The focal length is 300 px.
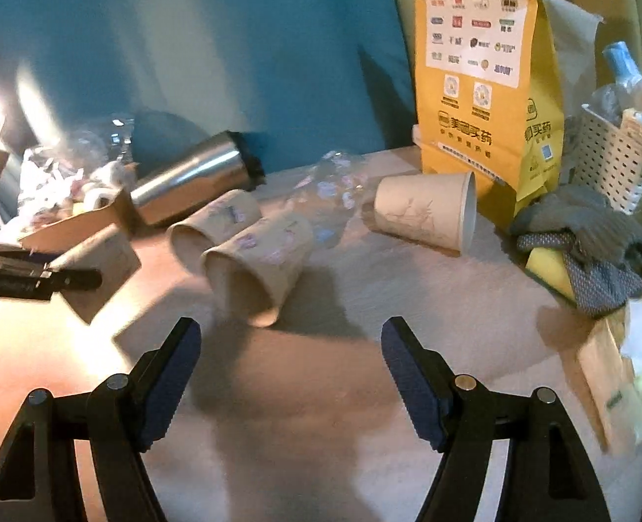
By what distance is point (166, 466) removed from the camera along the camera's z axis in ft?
0.519

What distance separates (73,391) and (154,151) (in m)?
0.368

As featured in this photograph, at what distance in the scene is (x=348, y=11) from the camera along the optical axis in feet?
0.975

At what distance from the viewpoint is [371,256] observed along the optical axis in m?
0.277

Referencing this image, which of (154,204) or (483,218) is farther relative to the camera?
(154,204)

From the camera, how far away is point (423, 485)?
0.445 ft

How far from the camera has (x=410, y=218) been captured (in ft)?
0.814

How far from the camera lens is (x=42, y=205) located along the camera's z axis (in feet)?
1.028

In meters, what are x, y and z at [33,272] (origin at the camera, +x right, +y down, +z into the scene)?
(-0.197, 0.012, 0.140)

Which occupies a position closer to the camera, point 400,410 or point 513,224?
point 400,410

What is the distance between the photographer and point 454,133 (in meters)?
0.265

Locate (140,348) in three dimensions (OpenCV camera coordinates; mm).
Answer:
(-164, 84, 237)

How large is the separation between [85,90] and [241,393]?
1.534 ft

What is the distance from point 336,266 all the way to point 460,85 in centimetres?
20.8

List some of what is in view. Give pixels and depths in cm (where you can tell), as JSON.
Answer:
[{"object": "white basket", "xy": [616, 159]}, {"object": "steel tumbler", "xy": [192, 181], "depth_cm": 34.7}, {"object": "yellow paper bag", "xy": [478, 80], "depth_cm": 20.4}, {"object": "plain paper cup", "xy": [426, 210], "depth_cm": 23.5}]

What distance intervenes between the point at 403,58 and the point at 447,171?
7.71 inches

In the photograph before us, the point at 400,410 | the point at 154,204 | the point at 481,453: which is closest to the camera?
the point at 481,453

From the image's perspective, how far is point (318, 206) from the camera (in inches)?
10.61
